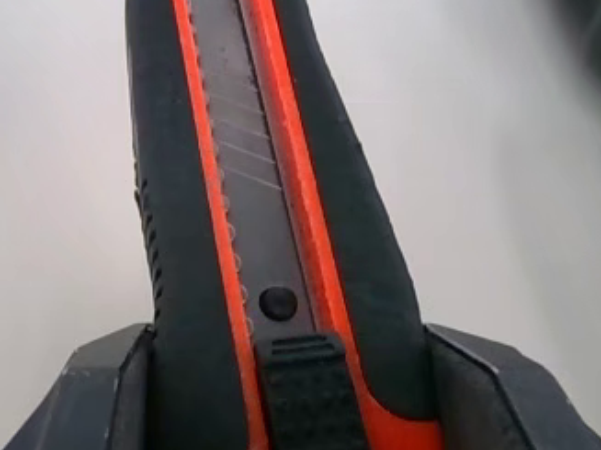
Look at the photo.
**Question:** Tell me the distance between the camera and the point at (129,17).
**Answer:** Approximately 0.119 m.

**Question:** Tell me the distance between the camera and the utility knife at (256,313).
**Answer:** Approximately 0.093 m.

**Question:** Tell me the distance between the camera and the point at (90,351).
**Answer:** Approximately 0.081 m.

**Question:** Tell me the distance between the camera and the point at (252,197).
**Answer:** Approximately 0.105 m.

